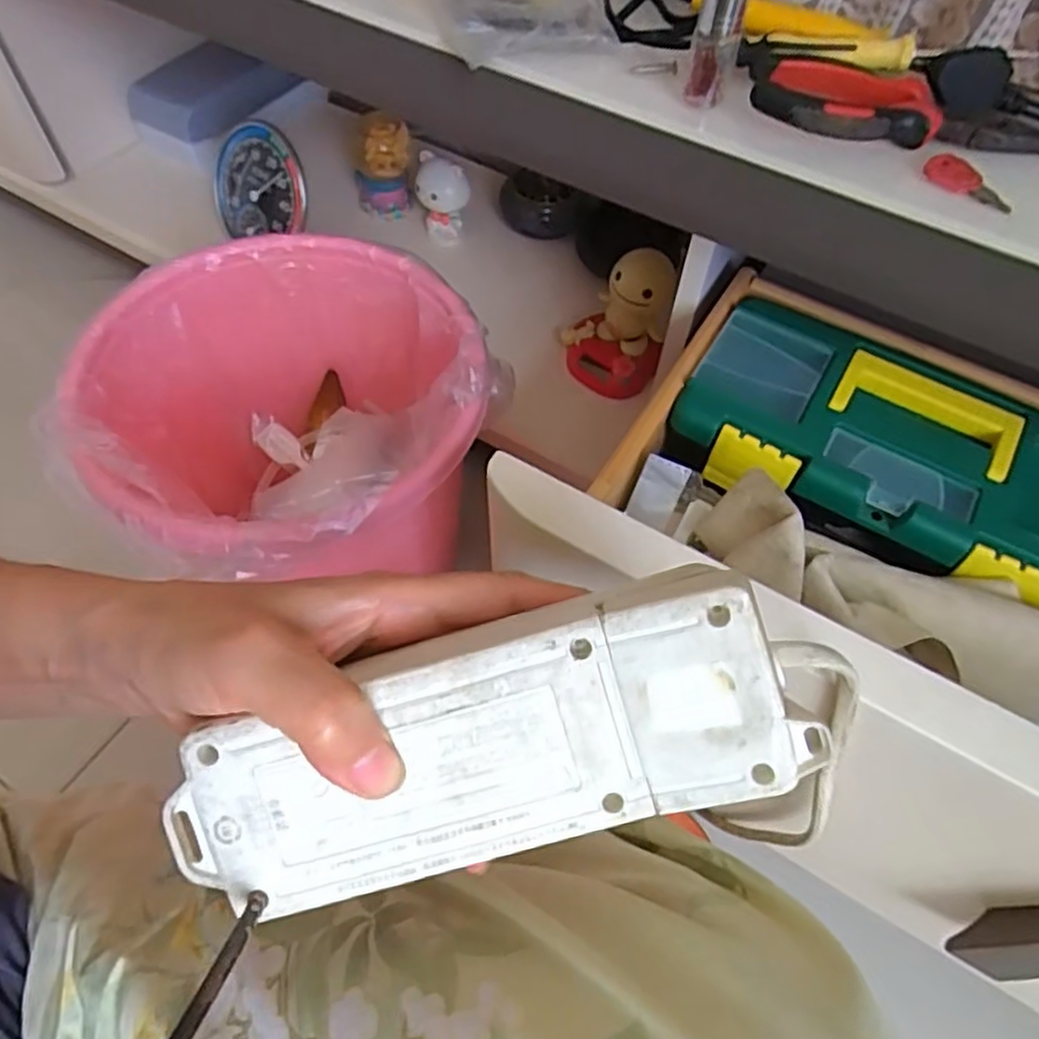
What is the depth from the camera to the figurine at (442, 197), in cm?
73.7
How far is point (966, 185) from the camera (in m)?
0.320
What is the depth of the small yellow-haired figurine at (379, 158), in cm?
74.8
